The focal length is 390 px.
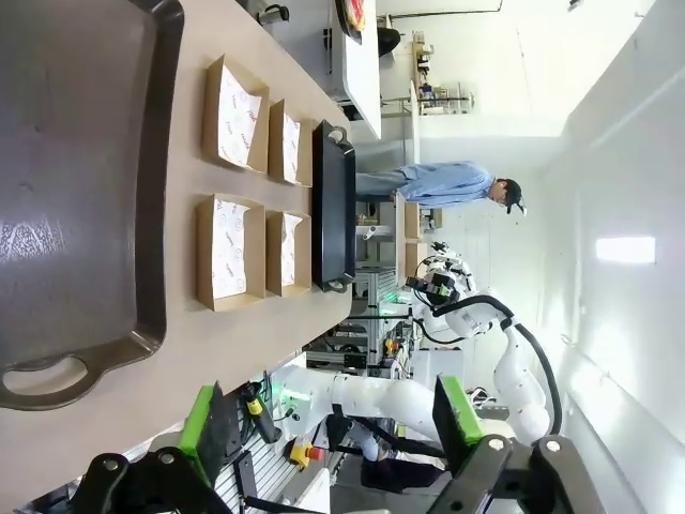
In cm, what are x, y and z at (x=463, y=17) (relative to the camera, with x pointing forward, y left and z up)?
(422.7, -161.7, 321.9)

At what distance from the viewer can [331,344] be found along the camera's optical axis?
103.41 inches

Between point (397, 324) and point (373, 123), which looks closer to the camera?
point (373, 123)

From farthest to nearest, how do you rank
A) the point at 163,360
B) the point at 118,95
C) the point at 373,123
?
the point at 373,123
the point at 163,360
the point at 118,95

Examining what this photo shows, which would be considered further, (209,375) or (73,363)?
(209,375)

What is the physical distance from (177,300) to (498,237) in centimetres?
459.7

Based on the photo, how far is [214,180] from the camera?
0.49m

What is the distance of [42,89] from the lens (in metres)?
0.22

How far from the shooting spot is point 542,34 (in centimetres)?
387.2

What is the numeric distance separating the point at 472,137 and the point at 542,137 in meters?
0.81

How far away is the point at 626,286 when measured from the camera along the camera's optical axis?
241.0cm

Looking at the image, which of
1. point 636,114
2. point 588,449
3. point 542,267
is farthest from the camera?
point 542,267

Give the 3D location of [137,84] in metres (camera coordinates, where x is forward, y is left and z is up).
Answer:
(0.333, 0.211, 0.184)

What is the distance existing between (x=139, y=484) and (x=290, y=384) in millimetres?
963

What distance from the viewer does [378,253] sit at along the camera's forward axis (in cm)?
311.8

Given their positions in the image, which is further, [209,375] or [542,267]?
[542,267]

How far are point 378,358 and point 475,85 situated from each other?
11.518 feet

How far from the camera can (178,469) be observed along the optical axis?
0.278 ft

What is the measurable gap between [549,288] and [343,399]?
4050mm

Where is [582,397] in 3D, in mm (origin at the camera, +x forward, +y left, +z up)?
(3025, -2293, -1291)

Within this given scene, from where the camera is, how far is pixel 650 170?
199.4cm

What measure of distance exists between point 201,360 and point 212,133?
0.29 meters

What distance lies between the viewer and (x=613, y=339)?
2.56 meters
